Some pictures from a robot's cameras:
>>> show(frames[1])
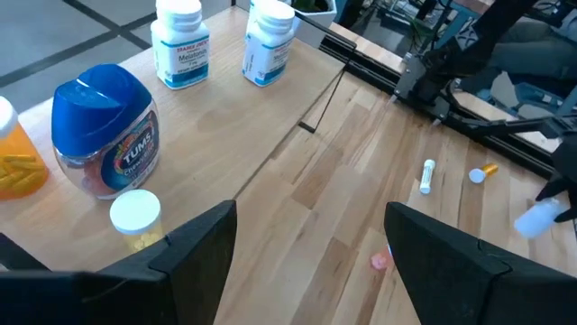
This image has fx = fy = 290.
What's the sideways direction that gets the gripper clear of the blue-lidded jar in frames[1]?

right

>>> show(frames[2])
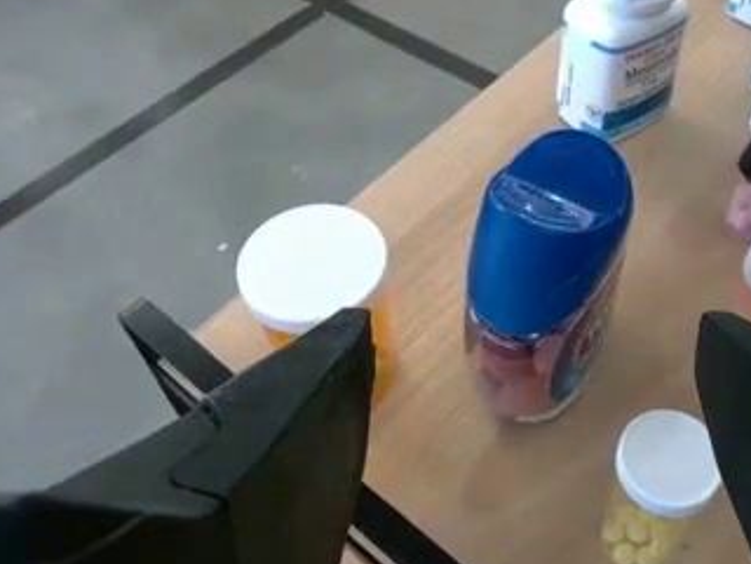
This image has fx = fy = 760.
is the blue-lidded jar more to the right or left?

right

